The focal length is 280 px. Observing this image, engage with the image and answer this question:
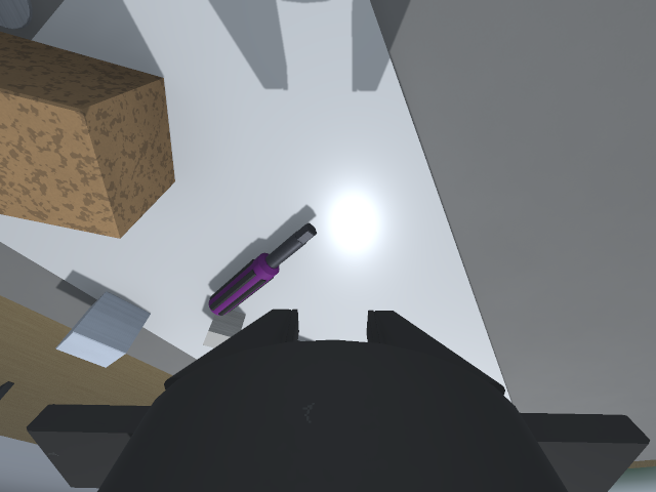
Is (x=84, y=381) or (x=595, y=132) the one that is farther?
(x=84, y=381)

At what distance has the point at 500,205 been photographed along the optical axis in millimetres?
167

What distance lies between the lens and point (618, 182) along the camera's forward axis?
15.5cm

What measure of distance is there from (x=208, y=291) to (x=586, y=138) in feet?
0.851

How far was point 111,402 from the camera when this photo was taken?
7.035 feet

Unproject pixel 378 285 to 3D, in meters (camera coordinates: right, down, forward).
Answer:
(0.039, 0.030, 0.213)

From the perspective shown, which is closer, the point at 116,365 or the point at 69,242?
the point at 69,242

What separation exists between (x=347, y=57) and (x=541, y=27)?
79 millimetres

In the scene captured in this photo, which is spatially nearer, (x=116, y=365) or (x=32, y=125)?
(x=32, y=125)

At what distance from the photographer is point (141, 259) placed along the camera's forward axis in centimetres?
20.4

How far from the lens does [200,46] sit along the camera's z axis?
119mm

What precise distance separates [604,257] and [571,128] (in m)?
0.109

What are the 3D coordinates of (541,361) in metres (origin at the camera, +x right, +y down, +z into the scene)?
(0.217, 0.117, 0.282)

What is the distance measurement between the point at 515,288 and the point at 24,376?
291.4cm

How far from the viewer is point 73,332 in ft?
0.658

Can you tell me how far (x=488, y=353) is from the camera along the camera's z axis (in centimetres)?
27.1

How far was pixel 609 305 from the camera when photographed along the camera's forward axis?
223 millimetres
